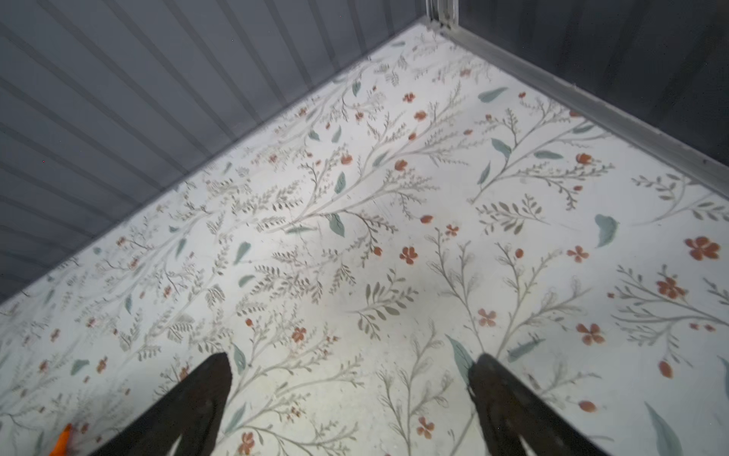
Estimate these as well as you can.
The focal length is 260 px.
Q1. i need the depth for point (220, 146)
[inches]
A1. 18.9 inches

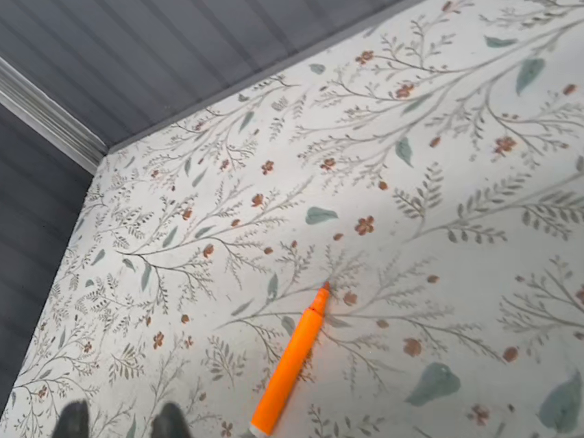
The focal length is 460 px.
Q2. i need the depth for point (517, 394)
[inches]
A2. 12.8 inches

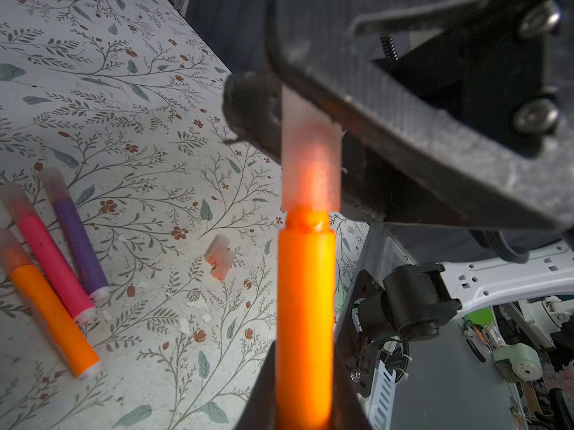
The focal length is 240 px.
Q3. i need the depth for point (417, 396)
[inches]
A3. 15.5 inches

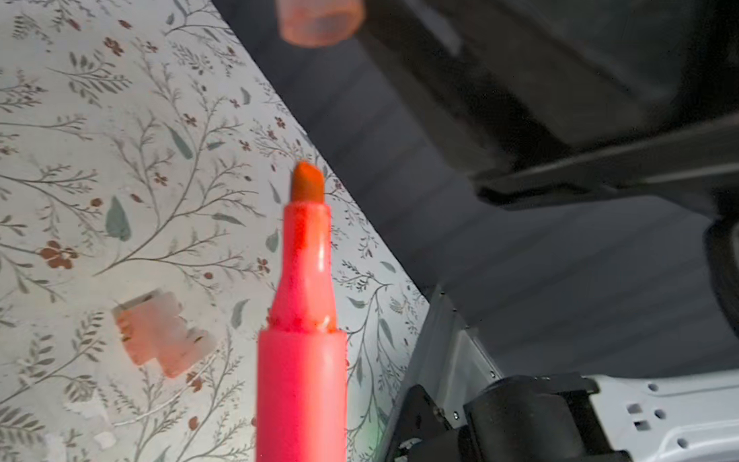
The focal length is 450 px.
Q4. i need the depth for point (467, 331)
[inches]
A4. 25.3 inches

